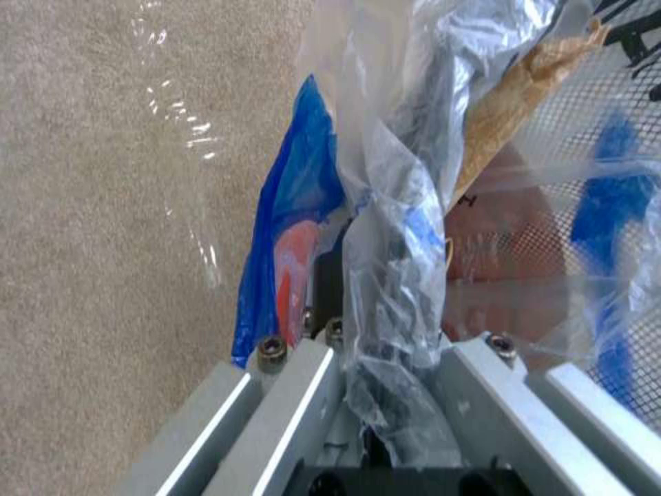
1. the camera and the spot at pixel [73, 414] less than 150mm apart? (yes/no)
no
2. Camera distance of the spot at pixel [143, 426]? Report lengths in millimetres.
315mm
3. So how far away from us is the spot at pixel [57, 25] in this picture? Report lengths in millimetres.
328mm
